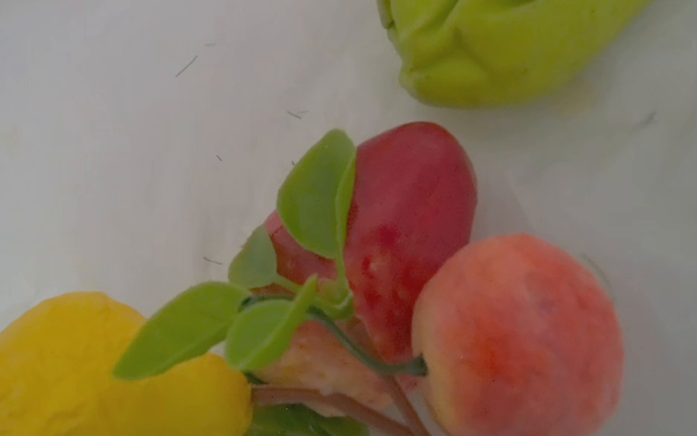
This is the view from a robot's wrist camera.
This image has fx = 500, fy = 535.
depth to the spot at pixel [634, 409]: 13.5 cm.
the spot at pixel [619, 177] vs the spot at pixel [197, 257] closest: The spot at pixel [619, 177].
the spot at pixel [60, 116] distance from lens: 21.4 cm.
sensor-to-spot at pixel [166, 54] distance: 20.5 cm.
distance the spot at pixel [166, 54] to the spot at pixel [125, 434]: 15.8 cm.
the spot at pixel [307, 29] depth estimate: 18.4 cm.
